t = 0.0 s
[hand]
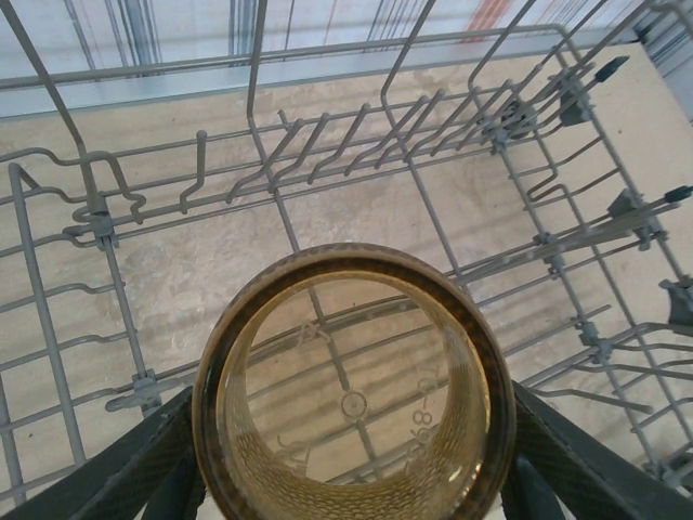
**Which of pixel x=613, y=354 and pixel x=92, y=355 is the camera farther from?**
Pixel x=613, y=354.

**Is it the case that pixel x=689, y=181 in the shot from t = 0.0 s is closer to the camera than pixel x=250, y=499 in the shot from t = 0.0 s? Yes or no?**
No.

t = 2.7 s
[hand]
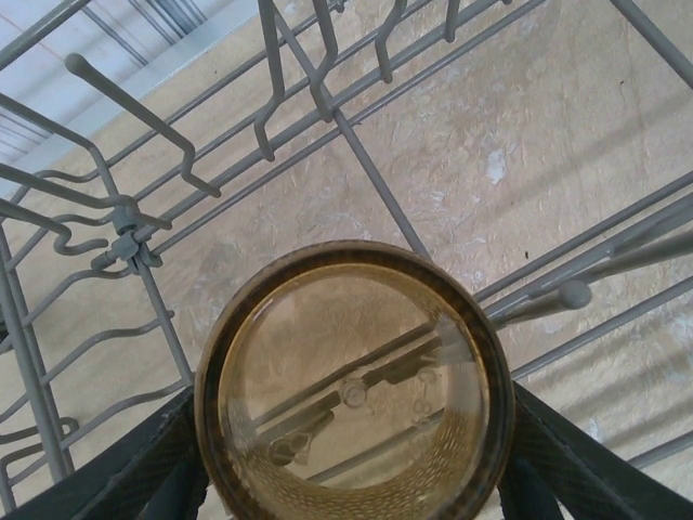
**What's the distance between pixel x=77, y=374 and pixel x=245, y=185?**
14.3 cm.

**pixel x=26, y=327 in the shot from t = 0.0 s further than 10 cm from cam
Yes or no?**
Yes.

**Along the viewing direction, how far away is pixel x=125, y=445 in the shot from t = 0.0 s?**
6.7 cm.

